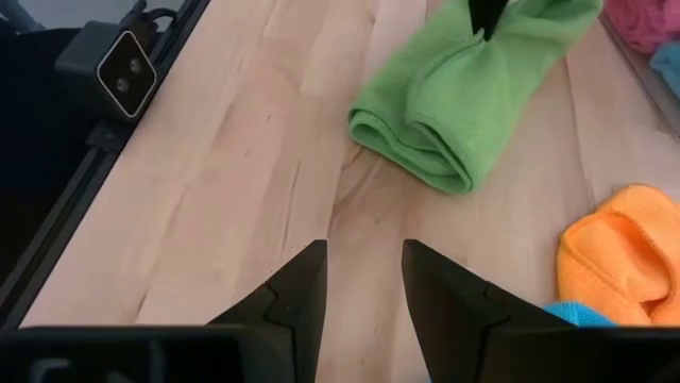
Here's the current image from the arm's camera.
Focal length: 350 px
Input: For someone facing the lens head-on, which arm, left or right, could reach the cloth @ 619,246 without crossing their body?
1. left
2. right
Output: 1.
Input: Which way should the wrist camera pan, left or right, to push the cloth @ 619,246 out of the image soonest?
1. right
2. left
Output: 2.
